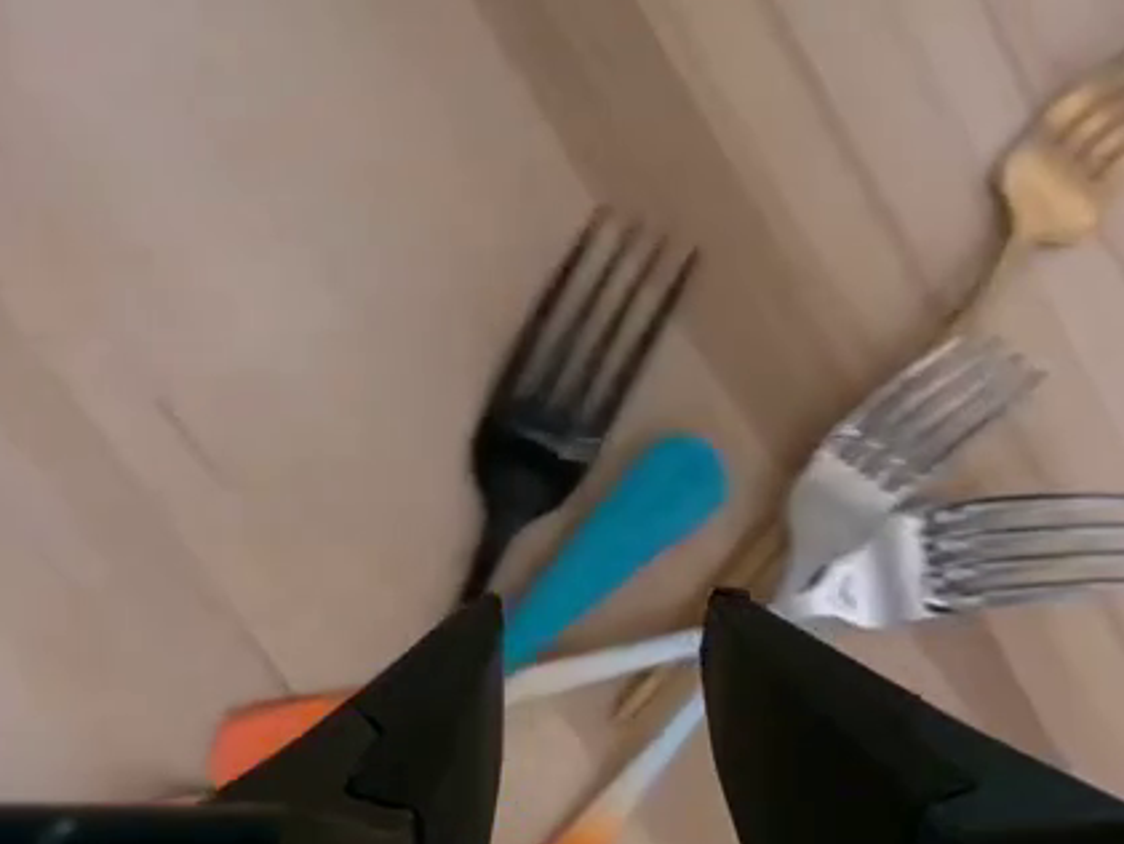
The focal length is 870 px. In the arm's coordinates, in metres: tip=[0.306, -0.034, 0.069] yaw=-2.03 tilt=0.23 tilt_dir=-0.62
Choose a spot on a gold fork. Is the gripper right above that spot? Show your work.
Gold fork: pixel (1109, 121)
Going straight down, the gripper lands at: (566, 514)
Error right in the picture ≈ 0.114 m
Error up in the picture ≈ 0.083 m
Picture right, in the arm's axes = (cos(yaw), sin(yaw)) = (cos(-2.03), sin(-2.03)) = (-0.443, -0.896)
Picture up, in the arm's axes = (-sin(yaw), cos(yaw)) = (0.896, -0.443)
Move = error right × picture right + error up × picture up = 0.114 × (-0.443, -0.896) + 0.083 × (0.896, -0.443) = (0.024, -0.139) m
Goal = tip + move = (0.306, -0.034) + (0.024, -0.139) = (0.330, -0.173) m
Length of the move = √(0.024² + (-0.139)²) = 0.141 m
Lined up (within 0.02 m)? 0.141 ≥ 0.02, so no
